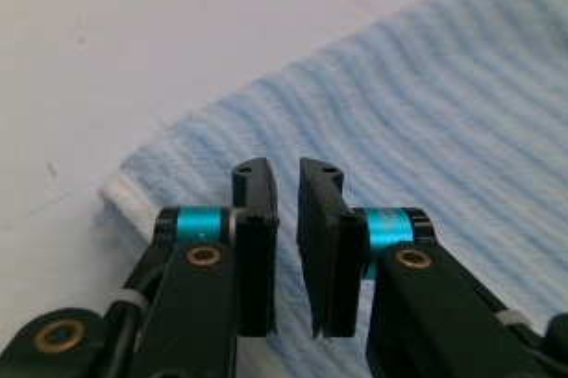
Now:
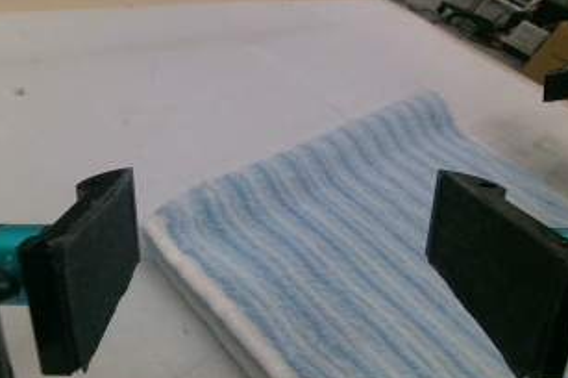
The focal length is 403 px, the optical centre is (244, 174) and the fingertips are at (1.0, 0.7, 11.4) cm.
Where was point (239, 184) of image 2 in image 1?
[241, 106]
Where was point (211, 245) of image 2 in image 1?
[197, 184]
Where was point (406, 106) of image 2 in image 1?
out of view
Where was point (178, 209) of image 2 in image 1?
[152, 154]
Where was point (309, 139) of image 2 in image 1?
[331, 43]
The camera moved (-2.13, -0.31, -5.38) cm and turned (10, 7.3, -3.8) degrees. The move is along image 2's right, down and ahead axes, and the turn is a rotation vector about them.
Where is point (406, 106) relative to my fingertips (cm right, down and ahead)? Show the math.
Same point in image 1: out of view, so can't triangulate
Depth by eye ≈ 29.6 cm
Right of the camera = (x − centre x) × depth ÷ focal length = (406 − 244) × 29.6 ÷ 403 = 11.9 cm
Down from the camera = (y − centre y) × depth ÷ focal length = (106 − 174) × 29.6 ÷ 403 = -5.0 cm
From the fingertips = (right, down, depth) − fingertips = (11.9, -5.0, 29.6) − (1.0, 0.7, 11.4) = (10.9, -5.7, 18.2) cm
Between the fingers? no
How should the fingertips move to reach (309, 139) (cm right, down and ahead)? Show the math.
Same point in image 1: (331, 43)
Lens distortion: small
With the camera's turn undone = (331, 43) rotated by (-10, -7.3, 3.8) degrees = (282, 123)
Shift in x = 282 − 309 = -27 px
Pixels from centre = 282 − 244 = 38 px
Depth = (focal length × move right − pixels from centre × move ahead) ÷ shift = (403 × (-2.13) − 38 × (-5.38)) ÷ (-27) = (-858.39 − (-204.44)) ÷ (-27) = -653.95 ÷ (-27) = 24.2 cm
Right of the camera = (x − centre x) × depth ÷ focal length = (309 − 244) × 24.2 ÷ 403 = 3.9 cm
Down from the camera = (y − centre y) × depth ÷ focal length = (139 − 174) × 24.2 ÷ 403 = -2.1 cm
From the fingertips = (right, down, depth) − fingertips = (3.9, -2.1, 24.2) − (1.0, 0.7, 11.4) = (2.9, -2.8, 12.8) cm
Between the fingers? no
